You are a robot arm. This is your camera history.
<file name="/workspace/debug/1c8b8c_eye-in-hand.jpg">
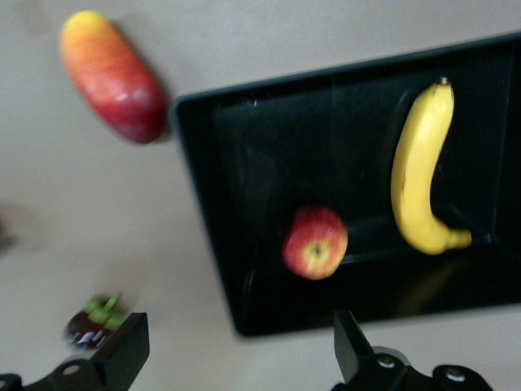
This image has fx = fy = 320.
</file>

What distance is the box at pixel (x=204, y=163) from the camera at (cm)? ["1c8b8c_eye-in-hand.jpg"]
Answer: 28.7
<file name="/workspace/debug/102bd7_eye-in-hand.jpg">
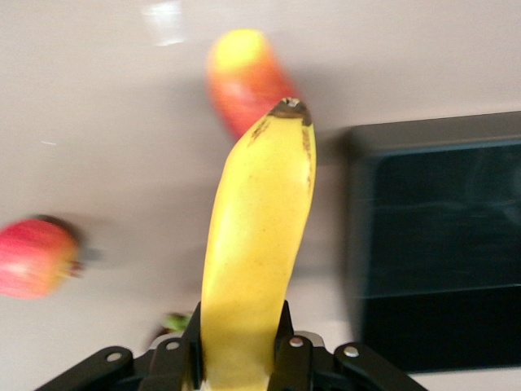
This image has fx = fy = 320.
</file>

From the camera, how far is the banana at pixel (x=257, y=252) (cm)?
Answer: 11.2
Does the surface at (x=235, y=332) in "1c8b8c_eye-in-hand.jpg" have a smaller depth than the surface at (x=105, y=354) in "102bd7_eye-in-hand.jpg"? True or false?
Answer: false
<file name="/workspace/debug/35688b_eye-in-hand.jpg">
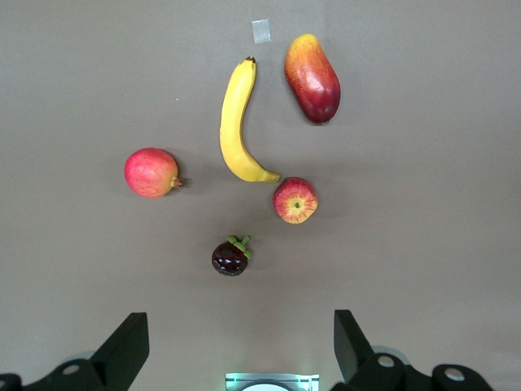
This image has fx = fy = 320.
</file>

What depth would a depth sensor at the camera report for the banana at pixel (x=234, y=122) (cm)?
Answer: 46.6
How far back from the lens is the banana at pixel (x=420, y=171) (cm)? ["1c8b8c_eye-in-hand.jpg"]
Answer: 31.1
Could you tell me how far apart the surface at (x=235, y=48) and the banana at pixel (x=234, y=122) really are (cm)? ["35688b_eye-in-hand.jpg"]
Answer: 11.0
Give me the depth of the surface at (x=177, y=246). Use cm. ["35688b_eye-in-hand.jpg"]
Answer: 57.3
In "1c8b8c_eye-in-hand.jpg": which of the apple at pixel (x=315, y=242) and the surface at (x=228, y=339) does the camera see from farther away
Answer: surface at (x=228, y=339)
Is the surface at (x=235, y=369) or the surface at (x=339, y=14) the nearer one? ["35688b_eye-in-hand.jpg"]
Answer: surface at (x=339, y=14)
